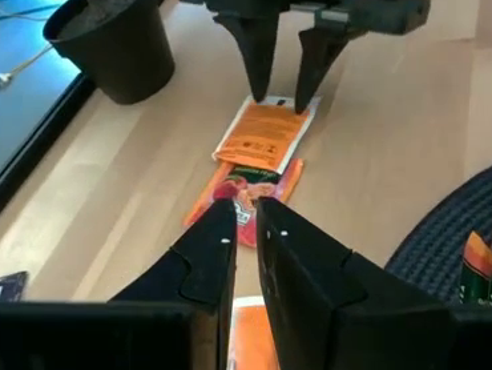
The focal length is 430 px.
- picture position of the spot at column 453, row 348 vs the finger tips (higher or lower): lower
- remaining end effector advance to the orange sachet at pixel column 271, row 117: 244 millimetres
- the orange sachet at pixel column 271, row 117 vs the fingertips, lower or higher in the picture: higher
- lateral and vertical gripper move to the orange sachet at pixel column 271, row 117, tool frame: right 51 millimetres / down 43 millimetres
